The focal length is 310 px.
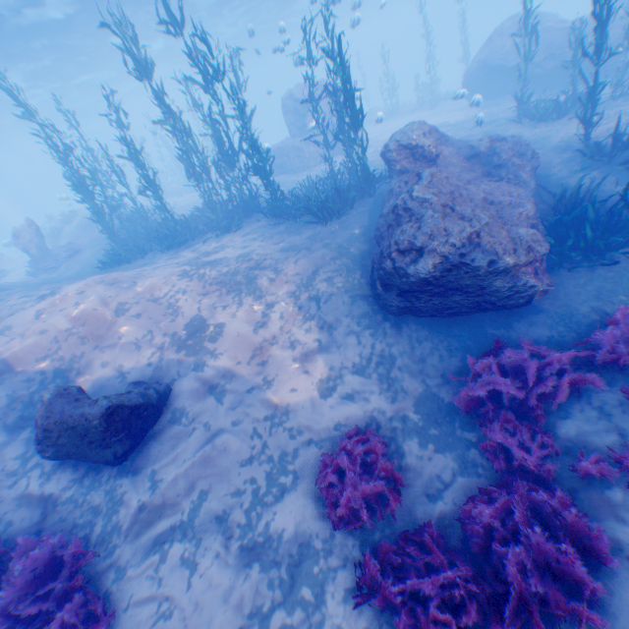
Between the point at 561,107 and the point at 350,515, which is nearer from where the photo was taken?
the point at 350,515

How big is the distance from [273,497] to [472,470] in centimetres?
324

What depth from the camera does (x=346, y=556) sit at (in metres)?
4.54

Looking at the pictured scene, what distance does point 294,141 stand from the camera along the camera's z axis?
20.3m

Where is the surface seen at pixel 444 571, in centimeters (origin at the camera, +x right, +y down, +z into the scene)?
(162, 319, 390)

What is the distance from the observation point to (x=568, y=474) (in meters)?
4.49

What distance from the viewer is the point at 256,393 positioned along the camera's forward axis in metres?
6.37

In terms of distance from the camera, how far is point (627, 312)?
5570mm

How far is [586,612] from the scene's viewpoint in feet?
11.4

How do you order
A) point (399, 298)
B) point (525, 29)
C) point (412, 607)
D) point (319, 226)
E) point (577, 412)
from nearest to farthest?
1. point (412, 607)
2. point (577, 412)
3. point (399, 298)
4. point (319, 226)
5. point (525, 29)

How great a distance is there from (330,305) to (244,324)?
2.12 m

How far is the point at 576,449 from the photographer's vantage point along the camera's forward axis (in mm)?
4645

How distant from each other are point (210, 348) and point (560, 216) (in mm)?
8995

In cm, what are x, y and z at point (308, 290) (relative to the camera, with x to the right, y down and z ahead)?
(-16, -61, 792)

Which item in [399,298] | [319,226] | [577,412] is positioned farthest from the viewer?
[319,226]

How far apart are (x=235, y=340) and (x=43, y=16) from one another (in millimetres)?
27225

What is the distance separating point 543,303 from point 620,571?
173 inches

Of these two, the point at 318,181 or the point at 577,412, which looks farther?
the point at 318,181

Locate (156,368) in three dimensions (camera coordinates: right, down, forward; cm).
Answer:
(-360, 122, 718)

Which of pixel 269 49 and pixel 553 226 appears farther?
pixel 269 49

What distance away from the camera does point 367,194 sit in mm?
10609

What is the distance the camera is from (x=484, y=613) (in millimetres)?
3752

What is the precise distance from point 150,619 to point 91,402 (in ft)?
10.3
